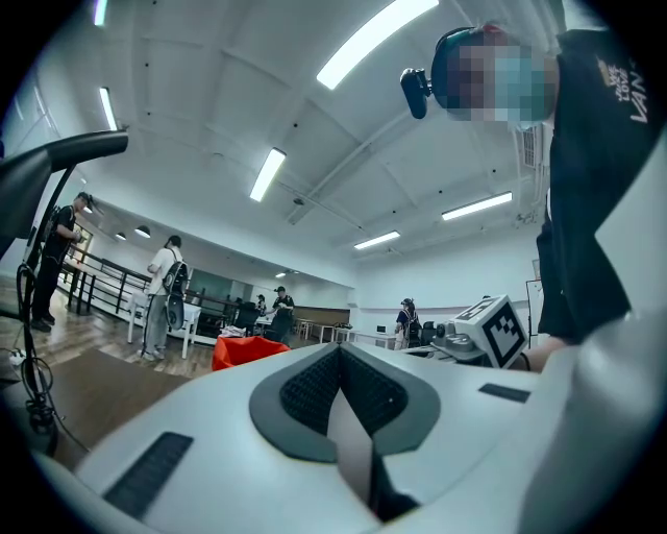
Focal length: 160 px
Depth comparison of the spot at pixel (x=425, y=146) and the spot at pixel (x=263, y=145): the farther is the spot at pixel (x=263, y=145).
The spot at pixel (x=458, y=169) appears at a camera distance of 6.7 ft.
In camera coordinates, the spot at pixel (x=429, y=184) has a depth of 8.1 ft.
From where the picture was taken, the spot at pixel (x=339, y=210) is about 11.9 ft away.
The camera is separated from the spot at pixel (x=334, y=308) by 17.6 ft.
